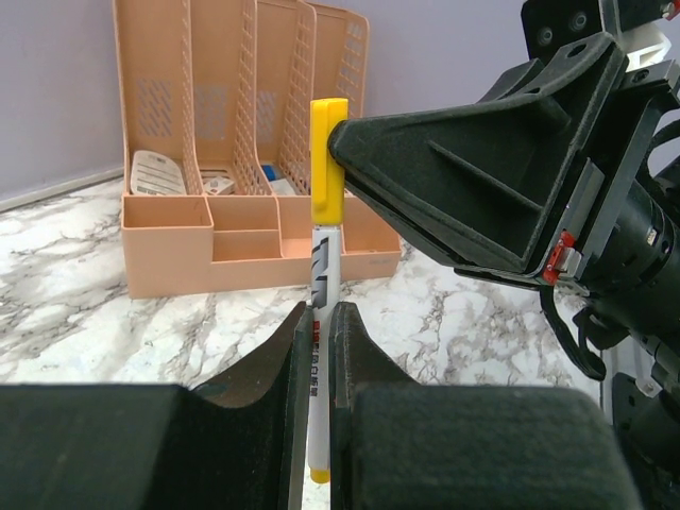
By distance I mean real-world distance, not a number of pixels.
Next, the distance between pixel (257, 380) and pixel (288, 333). Roughly is fine. -> 3 cm
How far back from the lens is pixel (622, 218)? Roughly is fine. -> 17 cm
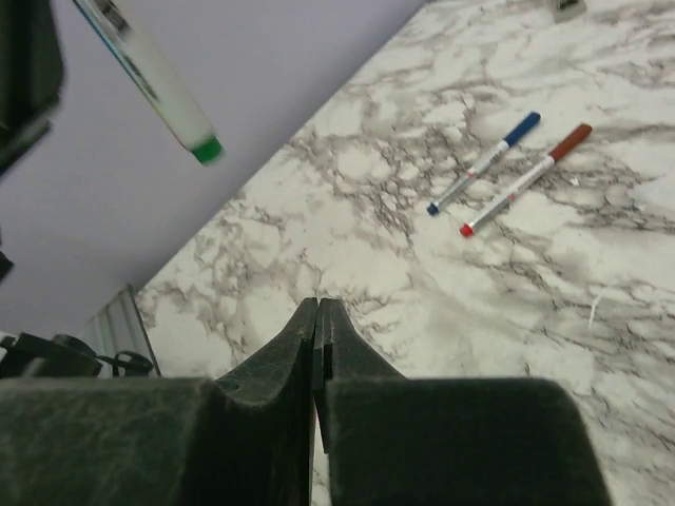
Next, the distance between pixel (505, 67) and pixel (490, 296). Roughly is fine. -> 31 cm
How far back from the lens is pixel (499, 318)? Roughly is fine. -> 30 cm
